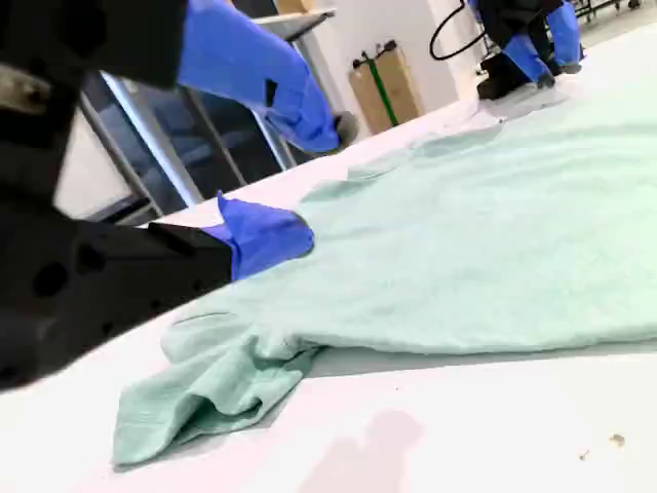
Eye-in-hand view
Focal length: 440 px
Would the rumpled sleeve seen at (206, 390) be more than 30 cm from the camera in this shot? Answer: No.
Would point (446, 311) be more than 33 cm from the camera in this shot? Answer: No.
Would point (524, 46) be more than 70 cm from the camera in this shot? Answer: No.
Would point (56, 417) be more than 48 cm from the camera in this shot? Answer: No.
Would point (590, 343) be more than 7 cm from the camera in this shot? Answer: Yes.
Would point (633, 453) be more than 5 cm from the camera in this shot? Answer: Yes.
